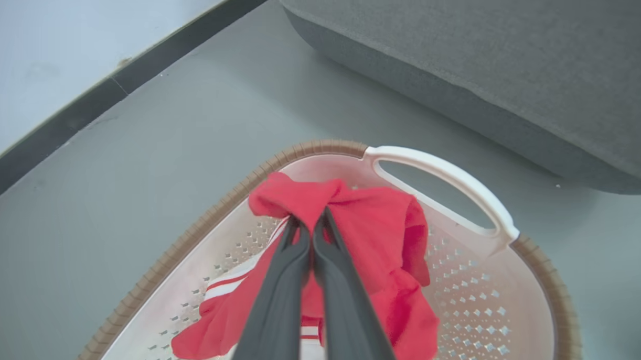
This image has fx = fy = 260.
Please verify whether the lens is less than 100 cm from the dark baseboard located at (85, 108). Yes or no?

Yes.

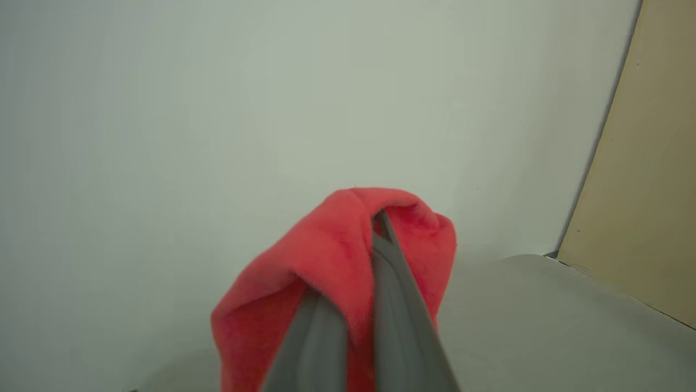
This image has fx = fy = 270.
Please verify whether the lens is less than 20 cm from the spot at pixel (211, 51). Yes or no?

No.

